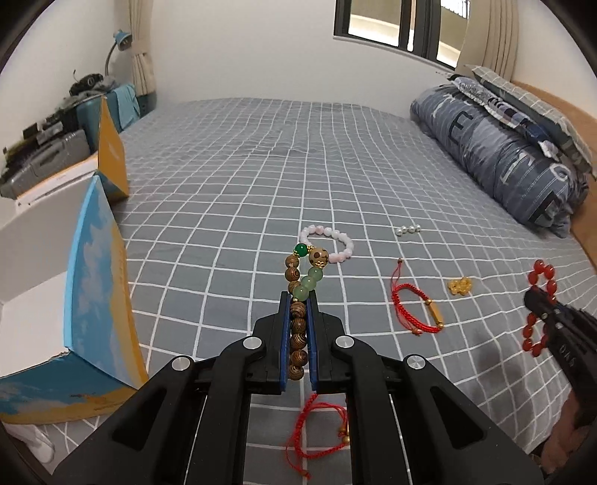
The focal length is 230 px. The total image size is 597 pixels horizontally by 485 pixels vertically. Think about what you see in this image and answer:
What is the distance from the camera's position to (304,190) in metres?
0.428

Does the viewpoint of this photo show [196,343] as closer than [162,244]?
Yes

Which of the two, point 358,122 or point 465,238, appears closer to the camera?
point 465,238

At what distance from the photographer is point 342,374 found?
0.210 ft

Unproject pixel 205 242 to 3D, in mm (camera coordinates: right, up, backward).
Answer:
(-122, 4, -291)

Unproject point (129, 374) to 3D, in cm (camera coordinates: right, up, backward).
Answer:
(-12.8, -9.8, -12.0)

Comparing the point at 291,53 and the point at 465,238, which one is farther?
the point at 291,53

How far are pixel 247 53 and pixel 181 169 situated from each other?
0.833 m

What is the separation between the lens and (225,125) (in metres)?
0.766

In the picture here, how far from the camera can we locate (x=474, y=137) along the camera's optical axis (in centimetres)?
57.2

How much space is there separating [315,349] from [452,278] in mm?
295

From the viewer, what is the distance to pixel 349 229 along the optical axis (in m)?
0.339

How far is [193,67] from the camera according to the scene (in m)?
0.836

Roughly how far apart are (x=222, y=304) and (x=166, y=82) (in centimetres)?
131.8

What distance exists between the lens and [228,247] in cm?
28.9

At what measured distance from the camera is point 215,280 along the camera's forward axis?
24.6 cm

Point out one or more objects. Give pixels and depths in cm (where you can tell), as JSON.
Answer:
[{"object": "lamp", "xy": [119, 40]}, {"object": "grey checked bed", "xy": [261, 179], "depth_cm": 45.4}, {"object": "small gold charm", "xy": [460, 286], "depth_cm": 26.2}, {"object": "open cardboard box", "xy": [93, 291]}, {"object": "pink bead bracelet", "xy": [328, 243]}, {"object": "rolled blue quilt", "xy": [514, 160]}]

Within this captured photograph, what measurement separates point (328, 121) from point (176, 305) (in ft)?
2.942
